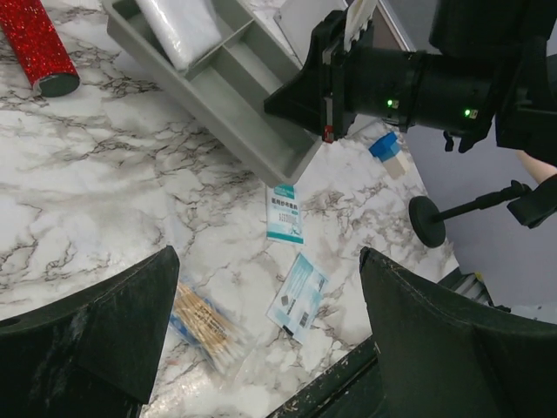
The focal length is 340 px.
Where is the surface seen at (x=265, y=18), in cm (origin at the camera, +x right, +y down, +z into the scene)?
(-2.6, -33.4, 58.2)

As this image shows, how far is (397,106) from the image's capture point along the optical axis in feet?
0.90

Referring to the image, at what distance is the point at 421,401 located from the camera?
8.4cm

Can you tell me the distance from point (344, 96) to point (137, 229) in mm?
224

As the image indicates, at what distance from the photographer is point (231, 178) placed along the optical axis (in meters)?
0.42

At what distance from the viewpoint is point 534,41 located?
0.711 feet

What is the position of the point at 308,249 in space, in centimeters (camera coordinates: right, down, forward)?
(3.7, 4.9, 46.0)

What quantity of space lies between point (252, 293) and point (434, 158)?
592 millimetres

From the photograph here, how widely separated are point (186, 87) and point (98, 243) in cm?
15.9

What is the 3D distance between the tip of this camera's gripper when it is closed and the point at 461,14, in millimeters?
202

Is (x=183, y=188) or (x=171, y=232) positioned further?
(x=183, y=188)

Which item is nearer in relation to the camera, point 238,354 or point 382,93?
point 382,93

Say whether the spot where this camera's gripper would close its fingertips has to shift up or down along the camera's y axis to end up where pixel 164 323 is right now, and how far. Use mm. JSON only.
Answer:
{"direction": "down", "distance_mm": 24}

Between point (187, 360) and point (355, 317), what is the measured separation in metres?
0.25

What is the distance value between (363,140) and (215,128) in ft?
1.28

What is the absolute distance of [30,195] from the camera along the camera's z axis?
0.28m

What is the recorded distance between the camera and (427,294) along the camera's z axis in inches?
3.56

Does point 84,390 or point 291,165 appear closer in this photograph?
point 84,390

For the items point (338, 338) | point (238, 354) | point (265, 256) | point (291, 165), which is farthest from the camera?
point (338, 338)

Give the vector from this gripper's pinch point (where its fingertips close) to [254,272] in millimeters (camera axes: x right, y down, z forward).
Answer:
(-24, 49, 243)

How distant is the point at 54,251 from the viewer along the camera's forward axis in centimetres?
27.6

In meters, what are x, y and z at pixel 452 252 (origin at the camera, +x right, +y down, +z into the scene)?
(0.370, 0.084, 0.732)

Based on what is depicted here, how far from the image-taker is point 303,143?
388 mm

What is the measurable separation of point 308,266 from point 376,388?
18.9cm

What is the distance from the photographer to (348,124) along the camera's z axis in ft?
1.03

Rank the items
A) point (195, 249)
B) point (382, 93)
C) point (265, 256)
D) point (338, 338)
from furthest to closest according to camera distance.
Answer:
point (338, 338) → point (265, 256) → point (195, 249) → point (382, 93)

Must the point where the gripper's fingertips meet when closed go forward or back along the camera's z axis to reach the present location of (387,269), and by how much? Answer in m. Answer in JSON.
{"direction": "back", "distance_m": 0.036}
